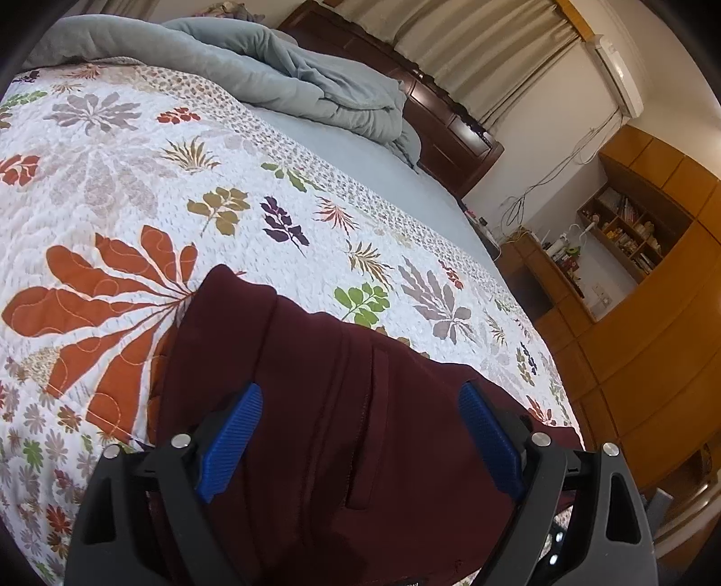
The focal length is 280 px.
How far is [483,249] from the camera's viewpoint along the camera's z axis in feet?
4.00

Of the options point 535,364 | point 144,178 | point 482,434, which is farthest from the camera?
point 535,364

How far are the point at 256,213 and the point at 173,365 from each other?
209mm

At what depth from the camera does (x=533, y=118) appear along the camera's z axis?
4.721ft

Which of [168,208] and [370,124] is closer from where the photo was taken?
[168,208]

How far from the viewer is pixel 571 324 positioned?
4.863 ft

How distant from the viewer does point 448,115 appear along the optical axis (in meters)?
1.49

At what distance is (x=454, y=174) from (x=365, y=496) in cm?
205.6

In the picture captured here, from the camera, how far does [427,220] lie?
2.560 feet

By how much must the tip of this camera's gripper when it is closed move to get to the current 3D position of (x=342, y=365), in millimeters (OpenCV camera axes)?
(-9, -3, 16)

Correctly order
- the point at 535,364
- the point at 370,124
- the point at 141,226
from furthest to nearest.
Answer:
the point at 370,124
the point at 535,364
the point at 141,226

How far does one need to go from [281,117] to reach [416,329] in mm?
679

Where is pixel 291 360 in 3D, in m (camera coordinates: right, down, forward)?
(-0.034, 0.027, 0.135)

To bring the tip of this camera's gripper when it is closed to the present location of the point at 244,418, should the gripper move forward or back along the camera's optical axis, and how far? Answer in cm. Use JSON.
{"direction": "back", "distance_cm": 4.1}

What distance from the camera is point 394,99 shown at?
1078mm

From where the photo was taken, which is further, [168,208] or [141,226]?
[168,208]

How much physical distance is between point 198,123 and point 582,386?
2.01m

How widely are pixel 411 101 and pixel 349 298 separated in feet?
5.82

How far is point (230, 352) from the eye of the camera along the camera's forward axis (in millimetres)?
123

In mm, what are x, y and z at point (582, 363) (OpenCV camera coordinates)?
(1398, 355, 1299)

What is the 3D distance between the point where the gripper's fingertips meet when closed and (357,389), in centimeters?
2.0

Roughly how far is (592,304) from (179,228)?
2722 millimetres

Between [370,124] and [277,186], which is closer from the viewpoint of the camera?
[277,186]

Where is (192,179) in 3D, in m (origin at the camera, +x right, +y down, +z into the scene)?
(-0.174, -0.133, 0.228)

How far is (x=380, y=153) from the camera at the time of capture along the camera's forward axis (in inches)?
40.02

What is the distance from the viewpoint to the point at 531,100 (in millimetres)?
1331

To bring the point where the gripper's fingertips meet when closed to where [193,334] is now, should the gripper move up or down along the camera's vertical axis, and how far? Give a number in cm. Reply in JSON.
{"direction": "up", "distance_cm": 2.1}
